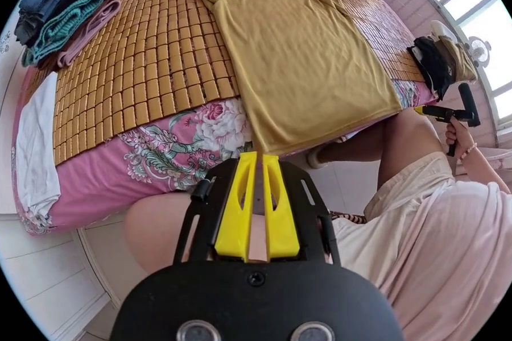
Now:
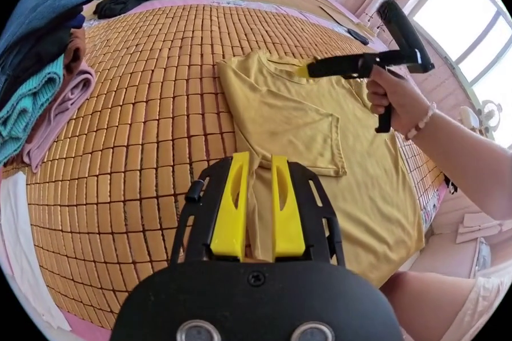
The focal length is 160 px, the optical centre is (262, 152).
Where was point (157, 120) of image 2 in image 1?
[168, 9]
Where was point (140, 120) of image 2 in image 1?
[157, 11]
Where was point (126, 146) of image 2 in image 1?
[148, 21]
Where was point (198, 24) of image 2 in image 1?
out of view
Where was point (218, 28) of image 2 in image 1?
out of view
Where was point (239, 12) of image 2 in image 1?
out of view
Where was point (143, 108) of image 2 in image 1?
[158, 6]
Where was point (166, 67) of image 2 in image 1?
out of view
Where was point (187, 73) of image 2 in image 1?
out of view
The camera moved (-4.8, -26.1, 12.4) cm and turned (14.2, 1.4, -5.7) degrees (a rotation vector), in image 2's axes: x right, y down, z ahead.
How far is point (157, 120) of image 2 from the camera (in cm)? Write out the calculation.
Match in image 1: (168, 9)
Lens distortion: too large to triangulate
Depth by eye ≈ 21.7 cm
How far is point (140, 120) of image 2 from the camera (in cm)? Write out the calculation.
Match in image 1: (157, 11)
Lens distortion: too large to triangulate
Depth by eye ≈ 20.7 cm
